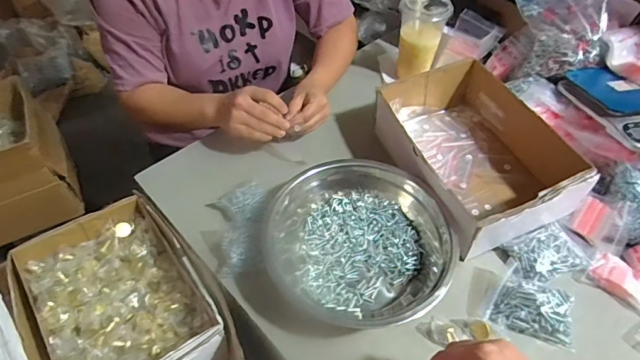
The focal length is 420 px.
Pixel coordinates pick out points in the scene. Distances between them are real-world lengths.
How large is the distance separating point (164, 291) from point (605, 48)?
80.5 cm

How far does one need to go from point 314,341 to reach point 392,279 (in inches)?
5.27

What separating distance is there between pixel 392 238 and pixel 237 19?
0.479 metres

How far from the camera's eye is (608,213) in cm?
61.0

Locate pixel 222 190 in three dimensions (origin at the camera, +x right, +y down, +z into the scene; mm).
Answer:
(-158, 17, 688)

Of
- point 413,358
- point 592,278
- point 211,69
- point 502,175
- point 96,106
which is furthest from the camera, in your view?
point 96,106

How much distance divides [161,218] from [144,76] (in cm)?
27.6

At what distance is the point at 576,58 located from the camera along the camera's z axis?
701 millimetres

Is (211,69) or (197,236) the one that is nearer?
(197,236)

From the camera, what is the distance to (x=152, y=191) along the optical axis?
0.672 m

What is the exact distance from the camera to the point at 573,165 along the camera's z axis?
0.599 metres

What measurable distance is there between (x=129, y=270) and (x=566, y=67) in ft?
2.576

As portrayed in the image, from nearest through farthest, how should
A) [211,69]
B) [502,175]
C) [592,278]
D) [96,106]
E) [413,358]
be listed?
[413,358] → [592,278] → [502,175] → [211,69] → [96,106]

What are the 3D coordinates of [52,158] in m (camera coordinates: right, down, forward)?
(-0.540, -0.044, 0.854)

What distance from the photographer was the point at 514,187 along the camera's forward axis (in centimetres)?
67.2

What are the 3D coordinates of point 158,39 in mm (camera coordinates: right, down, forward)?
(-287, -249, 750)

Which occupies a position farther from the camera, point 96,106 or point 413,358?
point 96,106

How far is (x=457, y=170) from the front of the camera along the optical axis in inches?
27.24

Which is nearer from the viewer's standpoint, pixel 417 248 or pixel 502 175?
pixel 417 248

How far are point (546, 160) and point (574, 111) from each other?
10.8 centimetres

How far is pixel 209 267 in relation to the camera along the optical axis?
23.77 inches

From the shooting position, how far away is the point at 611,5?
2.304 ft

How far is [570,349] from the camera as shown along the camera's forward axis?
0.528m
